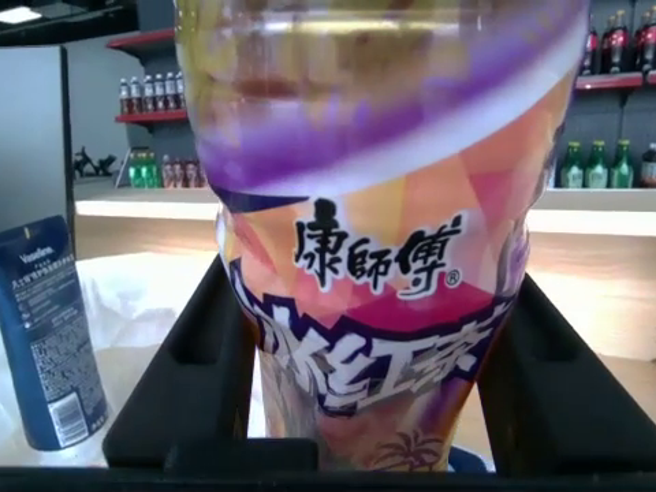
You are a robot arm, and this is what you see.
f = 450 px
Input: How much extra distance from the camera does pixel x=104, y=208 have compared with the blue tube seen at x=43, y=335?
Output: 0.228 meters
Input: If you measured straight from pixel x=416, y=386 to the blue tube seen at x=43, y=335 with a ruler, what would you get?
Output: 0.329 meters
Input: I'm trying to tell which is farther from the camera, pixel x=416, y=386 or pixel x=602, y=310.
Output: Pixel x=602, y=310
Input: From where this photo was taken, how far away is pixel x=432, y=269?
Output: 0.069 meters
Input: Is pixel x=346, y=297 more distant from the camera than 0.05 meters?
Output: Yes
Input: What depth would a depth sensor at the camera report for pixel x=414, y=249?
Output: 0.066 meters
